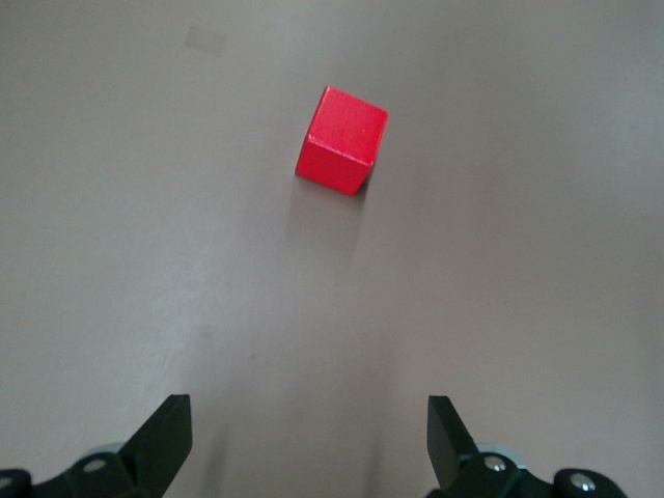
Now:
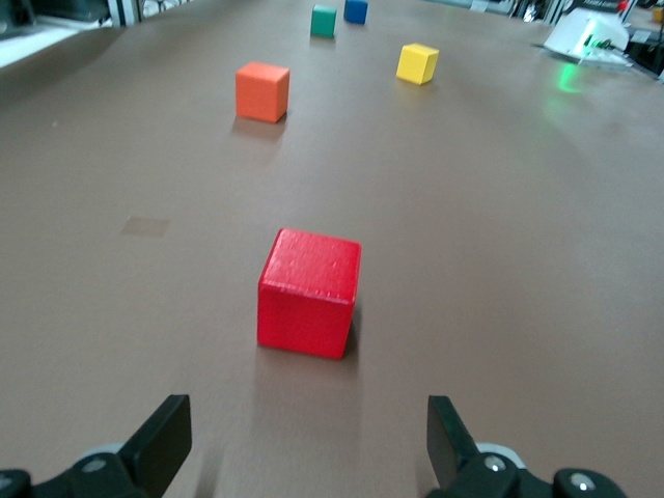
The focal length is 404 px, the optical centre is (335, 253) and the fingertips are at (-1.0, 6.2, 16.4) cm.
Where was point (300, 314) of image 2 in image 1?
[331, 164]
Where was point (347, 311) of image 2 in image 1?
[365, 170]
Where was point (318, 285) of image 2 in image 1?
[348, 147]
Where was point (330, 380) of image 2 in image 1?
[342, 208]
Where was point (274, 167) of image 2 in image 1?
out of view
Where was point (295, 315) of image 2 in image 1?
[327, 163]
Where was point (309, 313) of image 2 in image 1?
[338, 165]
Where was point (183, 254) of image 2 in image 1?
[238, 78]
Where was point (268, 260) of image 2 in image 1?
[314, 115]
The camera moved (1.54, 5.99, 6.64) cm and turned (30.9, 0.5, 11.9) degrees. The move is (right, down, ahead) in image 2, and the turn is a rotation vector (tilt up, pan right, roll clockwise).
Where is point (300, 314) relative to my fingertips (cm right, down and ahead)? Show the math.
In image 1: (331, 164)
Lens distortion: small
With the camera's turn undone = (331, 164) rotated by (-30.9, -0.5, -11.9) degrees = (332, 390)
Parallax in y = 390 - 314 = 76 px
Pixels from centre = 390 - 253 = 137 px
Depth = (focal length × move down - pixels from centre × move ahead) / parallax = (404 × 5.99 - 137 × 6.64) / 76 = (2419.96 - 909.68) / 76 = 1510.28 / 76 = 19.9 cm
Right of the camera = (x - centre x) × depth / focal length = (300 - 335) × 19.9 / 404 = -1.7 cm
Down from the camera = (y - centre y) × depth / focal length = (314 - 253) × 19.9 / 404 = 3.0 cm
From the fingertips = (right, down, depth) - fingertips = (-1.7, 3.0, 19.9) - (-1.0, 6.2, 16.4) = (-0.7, -3.2, 3.5) cm
If I closed now, would that point be between the fingertips? no
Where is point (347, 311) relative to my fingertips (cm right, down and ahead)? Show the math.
In image 1: (365, 170)
Lens distortion: small
With the camera's turn undone = (365, 170) rotated by (-30.9, -0.5, -11.9) degrees = (368, 388)
Parallax in y = 388 - 311 = 77 px
Pixels from centre = 388 - 253 = 135 px
Depth = (focal length × move down - pixels from centre × move ahead) / parallax = (404 × 5.99 - 135 × 6.64) / 77 = (2419.96 - 896.4) / 77 = 1523.56 / 77 = 19.8 cm
Right of the camera = (x - centre x) × depth / focal length = (347 - 335) × 19.8 / 404 = 0.6 cm
Down from the camera = (y - centre y) × depth / focal length = (311 - 253) × 19.8 / 404 = 2.8 cm
From the fingertips = (right, down, depth) - fingertips = (0.6, 2.8, 19.8) - (-1.0, 6.2, 16.4) = (1.6, -3.4, 3.4) cm
If I closed now, would that point be between the fingertips? no
